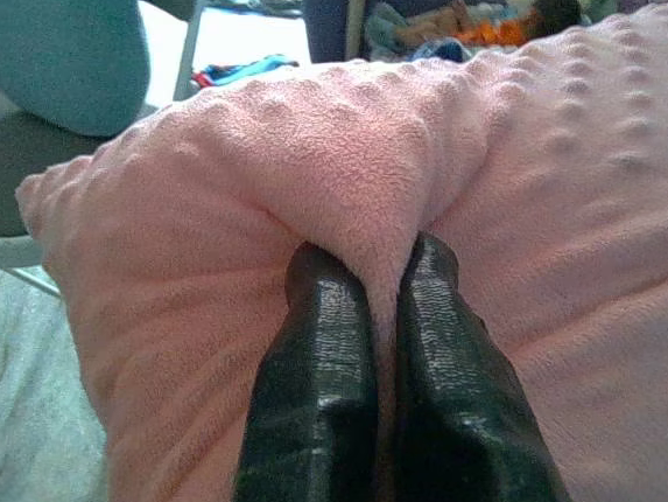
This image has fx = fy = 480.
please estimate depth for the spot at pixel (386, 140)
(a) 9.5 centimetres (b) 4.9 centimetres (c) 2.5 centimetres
a
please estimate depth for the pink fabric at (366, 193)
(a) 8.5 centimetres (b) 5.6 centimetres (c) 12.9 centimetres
a
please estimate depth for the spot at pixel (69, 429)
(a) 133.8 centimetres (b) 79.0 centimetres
b
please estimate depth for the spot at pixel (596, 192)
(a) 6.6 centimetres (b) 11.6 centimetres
b
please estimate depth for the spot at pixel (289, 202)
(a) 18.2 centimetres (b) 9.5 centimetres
b
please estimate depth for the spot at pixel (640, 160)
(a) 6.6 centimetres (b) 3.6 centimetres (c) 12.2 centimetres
c
